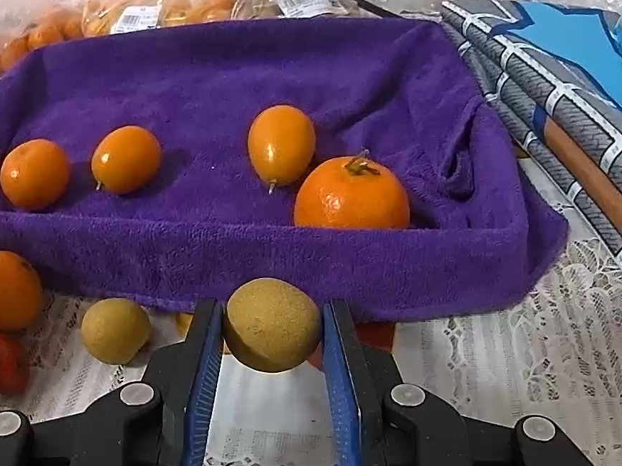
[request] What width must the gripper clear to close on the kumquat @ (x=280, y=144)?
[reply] 3.2 centimetres.
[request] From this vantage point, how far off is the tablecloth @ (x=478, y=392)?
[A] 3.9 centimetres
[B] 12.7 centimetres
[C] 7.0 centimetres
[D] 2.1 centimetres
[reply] [B] 12.7 centimetres
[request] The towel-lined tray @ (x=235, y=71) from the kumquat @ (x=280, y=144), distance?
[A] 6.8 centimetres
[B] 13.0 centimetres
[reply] [B] 13.0 centimetres
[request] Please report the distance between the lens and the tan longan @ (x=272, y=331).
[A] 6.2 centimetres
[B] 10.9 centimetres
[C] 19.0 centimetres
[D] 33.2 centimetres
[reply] [B] 10.9 centimetres
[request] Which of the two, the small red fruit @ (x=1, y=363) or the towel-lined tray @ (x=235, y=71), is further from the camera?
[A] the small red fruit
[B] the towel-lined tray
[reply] [B] the towel-lined tray
